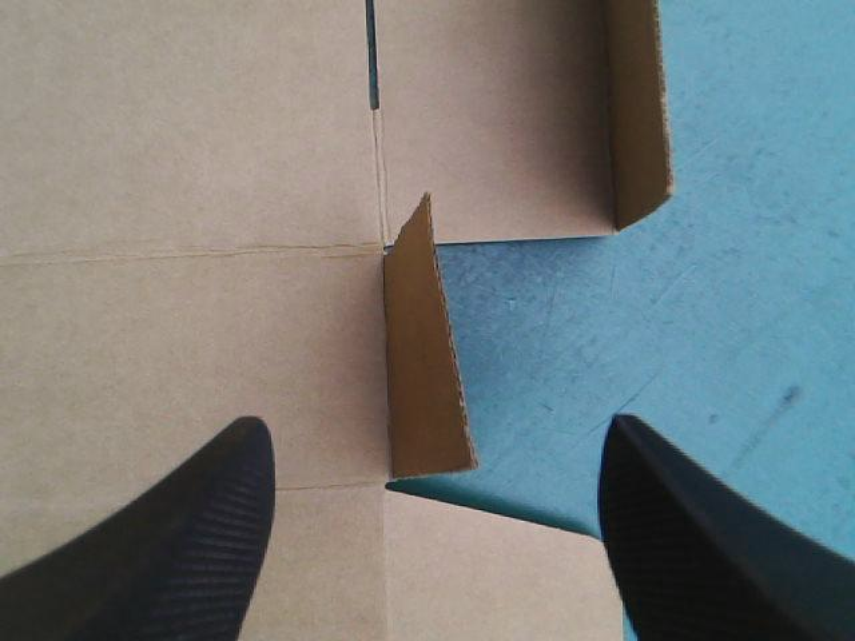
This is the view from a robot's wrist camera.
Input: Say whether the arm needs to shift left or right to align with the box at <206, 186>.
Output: left
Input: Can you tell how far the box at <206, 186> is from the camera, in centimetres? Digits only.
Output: 27.9
